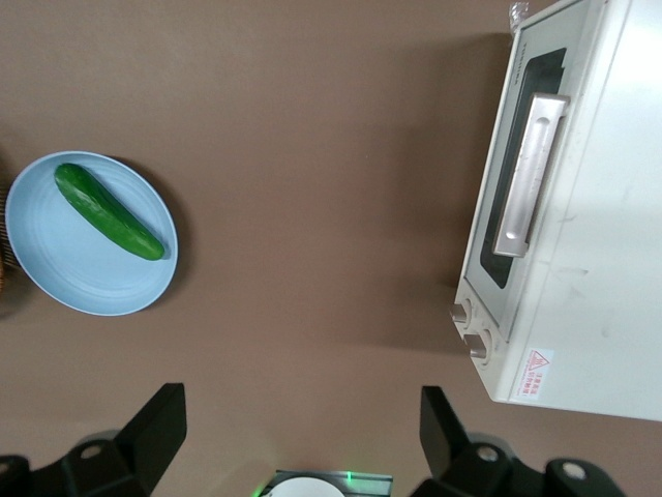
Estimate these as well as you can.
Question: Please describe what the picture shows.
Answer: The picture shows a brown surface holding a light blue plate with a cucumber on it and a white toaster oven, with two black gripper fingers visible at the lower edge.

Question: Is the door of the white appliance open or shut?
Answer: The door of the white appliance is shut.

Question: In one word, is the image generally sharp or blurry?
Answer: Sharp

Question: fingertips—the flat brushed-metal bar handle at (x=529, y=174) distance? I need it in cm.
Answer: 26.1

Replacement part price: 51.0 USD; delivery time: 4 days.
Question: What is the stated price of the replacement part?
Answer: The stated price of the replacement part is 51.0 USD.

